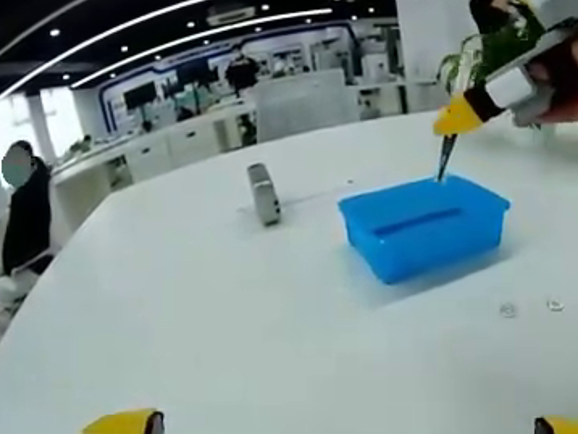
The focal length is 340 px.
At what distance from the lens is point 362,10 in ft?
15.638

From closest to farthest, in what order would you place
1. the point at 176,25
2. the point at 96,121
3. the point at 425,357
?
the point at 425,357 → the point at 176,25 → the point at 96,121

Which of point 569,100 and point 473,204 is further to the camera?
point 473,204

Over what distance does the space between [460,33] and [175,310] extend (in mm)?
3281

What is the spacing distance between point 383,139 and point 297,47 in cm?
492.7

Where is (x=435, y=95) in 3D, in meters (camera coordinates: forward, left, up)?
(2.994, -1.381, 1.233)

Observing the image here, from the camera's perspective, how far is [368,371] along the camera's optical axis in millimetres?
236

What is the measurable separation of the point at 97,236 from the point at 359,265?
624mm

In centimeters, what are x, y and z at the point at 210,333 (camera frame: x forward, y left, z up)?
(32.3, 8.2, -11.4)

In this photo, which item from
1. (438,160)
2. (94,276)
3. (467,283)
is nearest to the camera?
(467,283)

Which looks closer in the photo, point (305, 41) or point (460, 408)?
point (460, 408)

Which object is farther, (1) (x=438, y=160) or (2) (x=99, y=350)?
(1) (x=438, y=160)

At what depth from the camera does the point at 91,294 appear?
1.510 feet

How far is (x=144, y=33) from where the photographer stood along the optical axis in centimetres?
462.0

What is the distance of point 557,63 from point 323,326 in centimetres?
28.4

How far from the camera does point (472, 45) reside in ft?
2.246

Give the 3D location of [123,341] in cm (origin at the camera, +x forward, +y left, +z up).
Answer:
(34.1, 19.6, -13.4)

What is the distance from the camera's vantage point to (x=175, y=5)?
378.5 centimetres

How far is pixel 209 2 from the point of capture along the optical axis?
4334 mm

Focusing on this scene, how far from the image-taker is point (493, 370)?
199 millimetres

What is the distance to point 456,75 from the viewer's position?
664 millimetres

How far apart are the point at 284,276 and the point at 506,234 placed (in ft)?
0.893

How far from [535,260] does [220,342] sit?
1.112 feet
